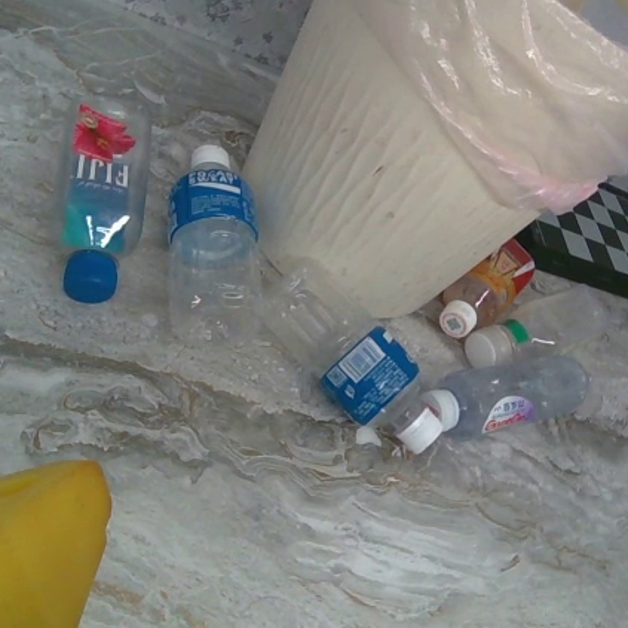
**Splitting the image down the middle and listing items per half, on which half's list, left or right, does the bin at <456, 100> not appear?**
left

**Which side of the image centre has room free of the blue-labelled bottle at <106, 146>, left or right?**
right

